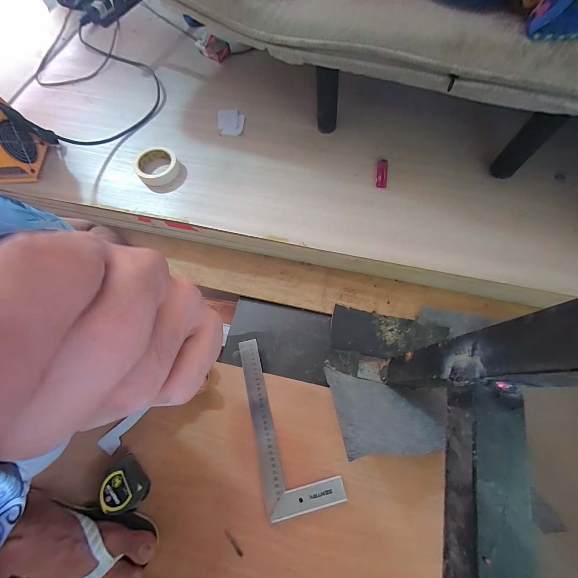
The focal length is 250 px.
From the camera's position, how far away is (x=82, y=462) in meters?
0.468

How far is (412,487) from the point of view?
1.422 feet

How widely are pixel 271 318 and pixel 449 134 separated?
581mm

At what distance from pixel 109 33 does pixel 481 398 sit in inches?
51.78

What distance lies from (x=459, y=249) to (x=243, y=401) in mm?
539

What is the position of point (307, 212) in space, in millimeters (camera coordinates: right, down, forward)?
(42, -177, 581)

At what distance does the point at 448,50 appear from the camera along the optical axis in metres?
0.384

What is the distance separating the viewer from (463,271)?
51.4 centimetres

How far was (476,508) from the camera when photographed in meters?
0.226

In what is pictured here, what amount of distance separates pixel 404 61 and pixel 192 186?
0.472 meters

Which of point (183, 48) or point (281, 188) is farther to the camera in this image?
point (183, 48)

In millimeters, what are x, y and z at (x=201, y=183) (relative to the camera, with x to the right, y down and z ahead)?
(-208, -251, 602)

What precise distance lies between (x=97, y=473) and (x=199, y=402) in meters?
0.212

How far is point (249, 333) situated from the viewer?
562 millimetres

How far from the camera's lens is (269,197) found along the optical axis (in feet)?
1.936

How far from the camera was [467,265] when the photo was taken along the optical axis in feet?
1.691

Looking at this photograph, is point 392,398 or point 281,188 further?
point 281,188

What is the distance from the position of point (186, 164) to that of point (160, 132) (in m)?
0.152

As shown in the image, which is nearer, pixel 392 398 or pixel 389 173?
pixel 392 398

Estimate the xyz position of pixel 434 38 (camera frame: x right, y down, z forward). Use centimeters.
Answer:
(22.6, -39.1, 39.4)

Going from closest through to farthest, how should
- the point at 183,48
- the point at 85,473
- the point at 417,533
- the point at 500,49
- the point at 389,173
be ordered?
the point at 500,49 < the point at 417,533 < the point at 85,473 < the point at 389,173 < the point at 183,48

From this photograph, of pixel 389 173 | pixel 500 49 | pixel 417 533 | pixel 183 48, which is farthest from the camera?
pixel 183 48

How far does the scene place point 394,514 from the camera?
0.425m
